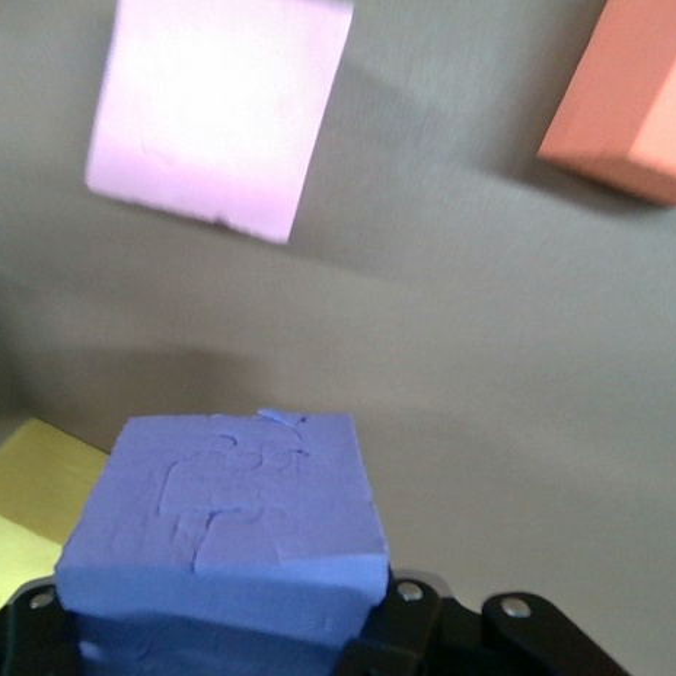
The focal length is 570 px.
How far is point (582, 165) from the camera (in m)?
0.192
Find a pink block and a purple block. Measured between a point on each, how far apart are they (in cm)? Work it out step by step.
Pink block: pixel (223, 63), depth ≈ 14.8 cm
Purple block: pixel (226, 526), depth ≈ 11.3 cm
Offset in the image plane ≈ 11.0 cm
Depth offset = 14.8 - 11.3 = 3.5 cm
Distance = √(offset in the image plane² + depth offset²) = √(11.0² + 3.5²) = 11.5 cm
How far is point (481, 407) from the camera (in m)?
0.236
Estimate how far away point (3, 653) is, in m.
0.100
